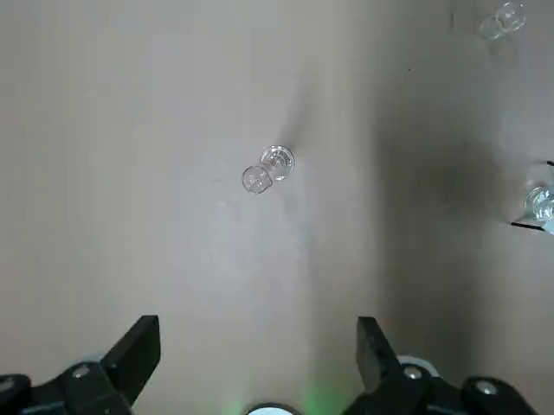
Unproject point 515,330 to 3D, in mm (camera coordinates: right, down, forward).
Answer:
(445, 223, 625)

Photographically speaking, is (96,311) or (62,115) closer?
(62,115)

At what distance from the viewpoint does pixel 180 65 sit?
571 mm

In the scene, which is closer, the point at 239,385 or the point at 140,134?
the point at 140,134

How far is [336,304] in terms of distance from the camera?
0.644m

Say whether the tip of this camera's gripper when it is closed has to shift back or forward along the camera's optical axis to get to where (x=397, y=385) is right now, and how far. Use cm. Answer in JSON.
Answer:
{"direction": "back", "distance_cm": 6.5}

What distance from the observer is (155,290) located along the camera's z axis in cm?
67.0

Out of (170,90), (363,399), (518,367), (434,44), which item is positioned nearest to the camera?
(363,399)

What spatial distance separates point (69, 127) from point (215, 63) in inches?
11.69

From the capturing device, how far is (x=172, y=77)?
0.576 m

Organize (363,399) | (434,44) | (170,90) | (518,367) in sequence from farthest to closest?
(518,367)
(170,90)
(434,44)
(363,399)

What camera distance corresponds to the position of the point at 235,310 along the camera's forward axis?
0.665 metres

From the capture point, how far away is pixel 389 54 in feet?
1.772

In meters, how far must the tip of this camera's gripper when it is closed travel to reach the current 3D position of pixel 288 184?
0.457

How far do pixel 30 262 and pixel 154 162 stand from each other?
0.347m

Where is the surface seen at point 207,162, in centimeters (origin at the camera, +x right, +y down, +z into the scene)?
(-12.8, -8.9, 60.4)

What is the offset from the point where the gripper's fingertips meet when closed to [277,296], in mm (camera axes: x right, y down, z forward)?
(6, 114, 495)

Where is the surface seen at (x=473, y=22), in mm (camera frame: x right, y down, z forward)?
(305, -297, 520)

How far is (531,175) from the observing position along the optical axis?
0.562 m

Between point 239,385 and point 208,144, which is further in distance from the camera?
point 239,385

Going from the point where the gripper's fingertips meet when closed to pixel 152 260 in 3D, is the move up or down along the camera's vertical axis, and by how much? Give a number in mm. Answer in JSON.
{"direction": "down", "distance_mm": 44}

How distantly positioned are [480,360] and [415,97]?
51.5cm

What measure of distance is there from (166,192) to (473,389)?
599 millimetres

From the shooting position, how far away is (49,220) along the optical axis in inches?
25.78

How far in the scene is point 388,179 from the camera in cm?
58.4

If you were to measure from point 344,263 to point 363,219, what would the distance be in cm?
9.0

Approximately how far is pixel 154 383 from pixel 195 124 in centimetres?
55.5
